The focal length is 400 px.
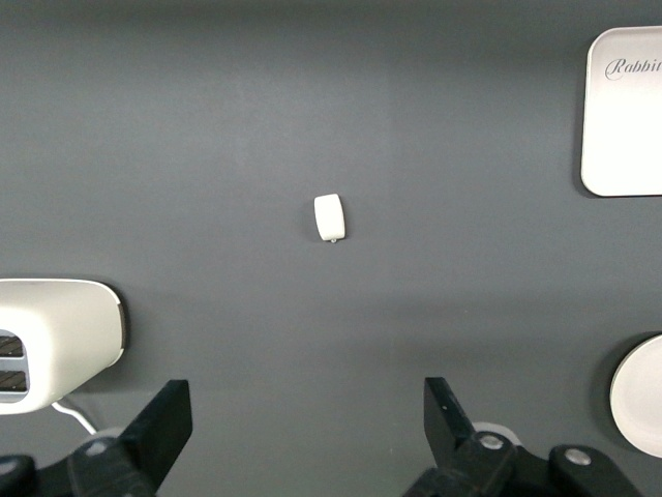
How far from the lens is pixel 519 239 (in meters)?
0.58

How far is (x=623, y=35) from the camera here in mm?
538

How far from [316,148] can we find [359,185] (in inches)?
3.20

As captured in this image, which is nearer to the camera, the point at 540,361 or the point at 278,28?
the point at 278,28

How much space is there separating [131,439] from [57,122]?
2.042 ft

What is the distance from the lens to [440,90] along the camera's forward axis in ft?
1.82

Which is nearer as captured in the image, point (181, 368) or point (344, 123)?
point (344, 123)

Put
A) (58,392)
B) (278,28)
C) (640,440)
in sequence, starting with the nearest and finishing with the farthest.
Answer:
(58,392) → (278,28) → (640,440)

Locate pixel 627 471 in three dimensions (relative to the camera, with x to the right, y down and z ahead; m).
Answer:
(0.458, 0.341, 0.623)

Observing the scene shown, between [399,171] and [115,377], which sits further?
[115,377]

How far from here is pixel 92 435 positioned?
2.090ft

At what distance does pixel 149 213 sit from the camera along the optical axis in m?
0.59

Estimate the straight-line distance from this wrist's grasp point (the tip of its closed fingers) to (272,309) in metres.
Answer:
0.45

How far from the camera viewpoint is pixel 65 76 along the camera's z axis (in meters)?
0.57

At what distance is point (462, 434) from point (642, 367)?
0.65 metres

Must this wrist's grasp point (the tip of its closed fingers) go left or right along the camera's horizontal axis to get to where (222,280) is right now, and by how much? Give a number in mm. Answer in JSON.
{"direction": "left", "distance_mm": 156}

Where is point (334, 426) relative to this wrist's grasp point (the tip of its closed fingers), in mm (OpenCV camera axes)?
(11, 209, 462)

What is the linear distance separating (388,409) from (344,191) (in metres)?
0.34

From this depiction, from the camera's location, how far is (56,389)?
0.47m

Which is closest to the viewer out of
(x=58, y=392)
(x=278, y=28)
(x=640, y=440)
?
(x=58, y=392)

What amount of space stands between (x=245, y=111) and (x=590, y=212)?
514 millimetres

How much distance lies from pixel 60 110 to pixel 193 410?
48.9 centimetres

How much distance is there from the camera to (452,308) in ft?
1.95

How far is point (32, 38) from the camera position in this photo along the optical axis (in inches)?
22.08

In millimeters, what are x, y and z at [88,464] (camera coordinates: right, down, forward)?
(-62, 53, 100)

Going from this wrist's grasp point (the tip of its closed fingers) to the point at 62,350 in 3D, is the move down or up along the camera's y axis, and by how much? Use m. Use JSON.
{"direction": "down", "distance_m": 0.052}

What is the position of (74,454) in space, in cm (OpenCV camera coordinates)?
(-6.9, 5.4, 10.6)
